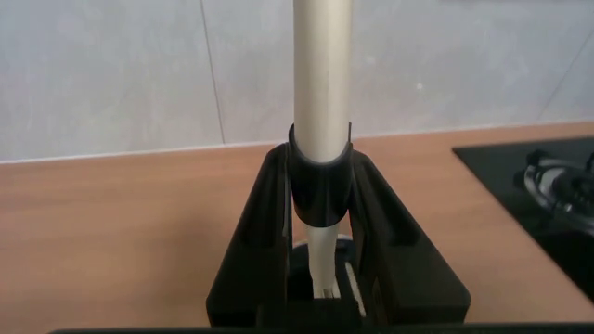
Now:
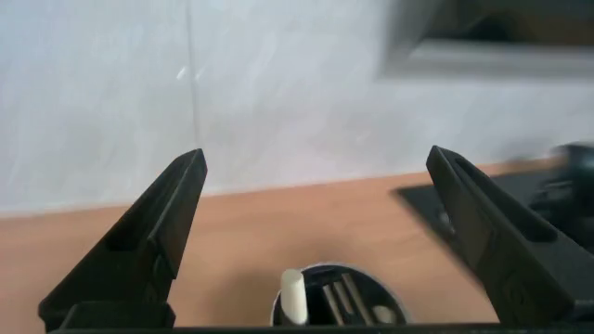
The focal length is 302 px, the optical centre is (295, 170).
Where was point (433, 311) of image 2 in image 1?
[498, 309]
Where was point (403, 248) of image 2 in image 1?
[462, 221]
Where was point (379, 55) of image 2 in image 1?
out of view
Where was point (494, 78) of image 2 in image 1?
out of view
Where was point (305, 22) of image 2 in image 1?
out of view
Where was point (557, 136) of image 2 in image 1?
out of view
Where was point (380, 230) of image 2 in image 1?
[432, 197]
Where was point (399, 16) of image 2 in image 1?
out of view
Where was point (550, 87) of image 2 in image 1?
out of view
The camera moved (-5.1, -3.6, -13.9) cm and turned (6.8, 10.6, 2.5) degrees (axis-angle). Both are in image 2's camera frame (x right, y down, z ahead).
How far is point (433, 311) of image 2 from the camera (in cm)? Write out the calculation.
In image 1: (498, 309)
Lens distortion: small
Without the rotation = (498, 309) rotated by (-6.8, -10.6, -2.5) degrees = (440, 330)
Parallax in y = 330 − 311 = 19 px
Pixels from centre = 330 − 170 = 160 px
Depth = (focal length × move down − pixels from centre × move ahead) / parallax = (302 × (-3.6) − 160 × (-13.9)) / 19 = (-1087.2 − (-2224)) / 19 = 1136.8 / 19 = 59.8 cm
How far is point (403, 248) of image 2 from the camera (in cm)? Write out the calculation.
In image 1: (462, 221)
Lens distortion: small
Without the rotation = (462, 221) rotated by (-6.8, -10.6, -2.5) degrees = (401, 247)
Parallax in x = 401 − 403 = -2 px, too small to triangulate
Depth ≈ 72.1 cm
